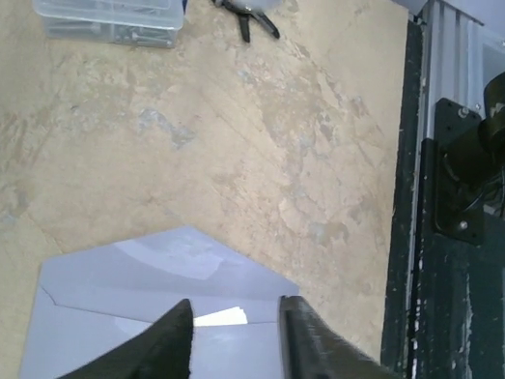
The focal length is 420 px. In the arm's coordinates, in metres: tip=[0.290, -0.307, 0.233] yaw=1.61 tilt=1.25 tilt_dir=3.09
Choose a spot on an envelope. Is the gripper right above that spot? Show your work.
Envelope: at (112, 285)
Spot straight below the gripper: (175, 362)
Error right in the picture ≈ -0.057 m
Error up in the picture ≈ 0.058 m
Picture right, in the arm's axes = (cos(yaw), sin(yaw)) = (cos(1.61), sin(1.61)) = (-0.039, 0.999)
Picture up, in the arm's axes = (-sin(yaw), cos(yaw)) = (-0.999, -0.039)
Move = error right * picture right + error up * picture up = -0.057 * (-0.039, 0.999) + 0.058 * (-0.999, -0.039) = (-0.056, -0.059) m
Goal = tip + move = (0.290, -0.307) + (-0.056, -0.059) = (0.234, -0.366) m
Length of the move = sqrt((-0.056)^2 + (-0.059)^2) = 0.081 m
Lined up (within 0.02 m)? 0.081 >= 0.02, so no
